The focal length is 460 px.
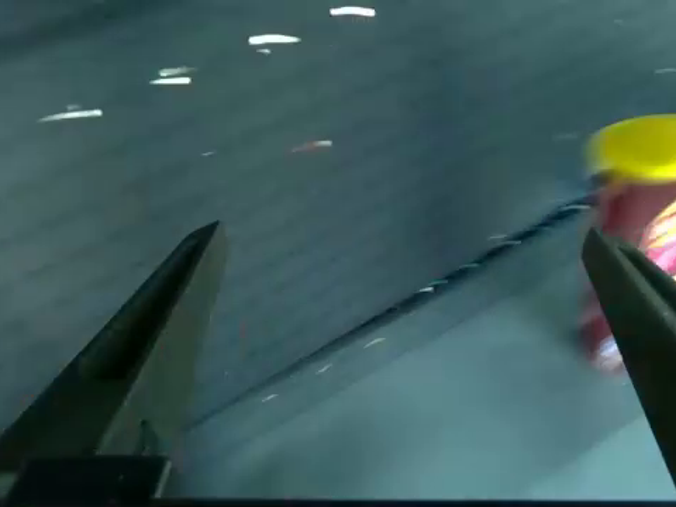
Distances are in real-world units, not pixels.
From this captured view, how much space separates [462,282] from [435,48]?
225 millimetres

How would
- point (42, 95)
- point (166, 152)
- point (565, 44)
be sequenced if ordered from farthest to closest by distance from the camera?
point (565, 44), point (166, 152), point (42, 95)

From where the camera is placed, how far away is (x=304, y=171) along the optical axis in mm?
336

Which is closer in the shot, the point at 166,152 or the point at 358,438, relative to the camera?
the point at 166,152

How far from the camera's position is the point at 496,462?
0.355 m

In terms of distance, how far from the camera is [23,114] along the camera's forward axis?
253 millimetres

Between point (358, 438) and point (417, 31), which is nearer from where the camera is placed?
point (417, 31)

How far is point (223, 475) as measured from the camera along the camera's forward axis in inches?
16.20

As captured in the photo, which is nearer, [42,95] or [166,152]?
[42,95]

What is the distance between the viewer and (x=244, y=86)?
29.0cm

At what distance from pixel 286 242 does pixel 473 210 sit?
0.183m

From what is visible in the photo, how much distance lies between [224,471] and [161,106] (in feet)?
1.017

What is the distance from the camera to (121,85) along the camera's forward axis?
0.264 m

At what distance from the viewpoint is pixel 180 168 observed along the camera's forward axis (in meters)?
0.298

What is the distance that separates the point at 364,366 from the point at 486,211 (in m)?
0.190

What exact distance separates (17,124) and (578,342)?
451mm

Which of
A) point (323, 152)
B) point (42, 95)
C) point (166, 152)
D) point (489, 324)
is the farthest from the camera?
point (489, 324)

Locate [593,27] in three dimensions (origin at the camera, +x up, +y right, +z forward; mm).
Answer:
(192, 218, 381)

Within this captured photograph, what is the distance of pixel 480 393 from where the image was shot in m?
0.406

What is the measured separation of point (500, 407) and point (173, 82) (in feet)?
1.148

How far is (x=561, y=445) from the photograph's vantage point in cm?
35.1

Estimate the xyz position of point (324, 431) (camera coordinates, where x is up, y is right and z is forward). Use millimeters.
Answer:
(-162, -12, 419)

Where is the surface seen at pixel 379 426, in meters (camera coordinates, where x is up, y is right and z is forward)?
(-0.154, 0.037, 0.409)
